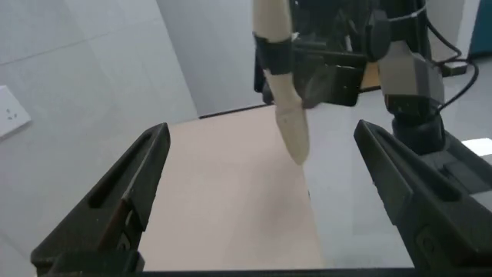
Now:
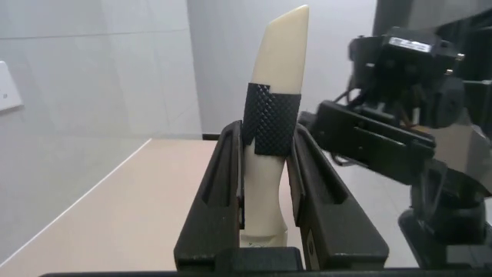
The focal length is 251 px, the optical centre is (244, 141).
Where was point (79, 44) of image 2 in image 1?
[64, 55]
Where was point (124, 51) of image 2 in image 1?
[106, 53]
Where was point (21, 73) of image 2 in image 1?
[22, 92]
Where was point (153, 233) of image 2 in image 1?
[170, 205]
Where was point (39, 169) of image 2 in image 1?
[61, 172]
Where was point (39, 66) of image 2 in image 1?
[35, 83]
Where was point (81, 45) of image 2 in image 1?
[65, 56]
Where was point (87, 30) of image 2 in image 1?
[67, 40]
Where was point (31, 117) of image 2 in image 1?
[41, 129]
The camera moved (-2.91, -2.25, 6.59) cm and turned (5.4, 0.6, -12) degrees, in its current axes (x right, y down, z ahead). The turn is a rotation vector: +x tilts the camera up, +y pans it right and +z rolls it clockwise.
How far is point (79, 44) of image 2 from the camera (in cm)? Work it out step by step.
Same point in image 1: (64, 55)
Lens distortion: small
Without the rotation = (64, 55) rotated by (-5.4, -0.6, 12) degrees = (85, 46)
Shift in x = 85 - 79 = 6 px, too small to triangulate
Estimated depth ≈ 60.7 cm
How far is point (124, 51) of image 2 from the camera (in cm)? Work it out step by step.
Same point in image 1: (106, 53)
Lens distortion: small
Without the rotation = (106, 53) rotated by (-5.4, -0.6, 12) degrees = (126, 52)
Shift in x = 126 - 124 = 2 px, too small to triangulate
Estimated depth ≈ 77.6 cm
